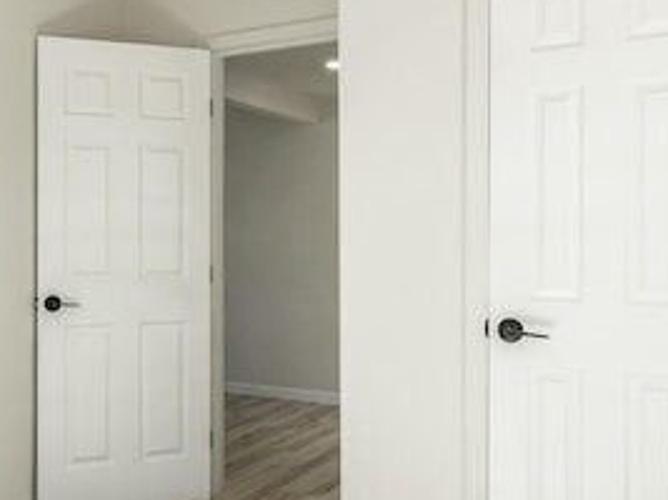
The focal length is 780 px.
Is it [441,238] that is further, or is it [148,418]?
[148,418]

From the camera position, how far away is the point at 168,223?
141 inches

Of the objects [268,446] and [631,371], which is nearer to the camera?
[631,371]

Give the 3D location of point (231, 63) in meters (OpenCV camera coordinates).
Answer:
(-0.71, -1.25, 5.17)

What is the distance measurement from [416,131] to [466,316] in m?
0.61

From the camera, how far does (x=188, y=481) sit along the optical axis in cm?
366

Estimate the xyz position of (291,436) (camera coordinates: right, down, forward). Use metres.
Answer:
(-0.31, 1.23, 5.21)

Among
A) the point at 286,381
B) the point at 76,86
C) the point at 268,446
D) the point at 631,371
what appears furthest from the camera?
the point at 286,381

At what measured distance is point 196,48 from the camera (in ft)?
12.1

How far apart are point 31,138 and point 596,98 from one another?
89.5 inches

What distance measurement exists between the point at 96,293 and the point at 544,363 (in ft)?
6.39

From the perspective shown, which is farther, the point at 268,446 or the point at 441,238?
the point at 268,446

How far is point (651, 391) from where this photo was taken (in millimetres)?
2339

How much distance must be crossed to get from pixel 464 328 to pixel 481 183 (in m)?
0.45

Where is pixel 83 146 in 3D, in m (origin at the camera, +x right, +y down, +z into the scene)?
(-1.13, -0.47, 3.38)

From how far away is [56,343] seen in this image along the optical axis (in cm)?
333

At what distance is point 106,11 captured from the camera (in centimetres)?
375

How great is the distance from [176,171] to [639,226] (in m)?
2.04

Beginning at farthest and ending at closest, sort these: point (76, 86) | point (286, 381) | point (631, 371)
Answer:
point (286, 381) > point (76, 86) > point (631, 371)

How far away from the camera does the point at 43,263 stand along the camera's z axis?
3.32 meters

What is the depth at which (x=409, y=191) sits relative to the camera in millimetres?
2603

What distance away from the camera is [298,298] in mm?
6473

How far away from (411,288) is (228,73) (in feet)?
10.2
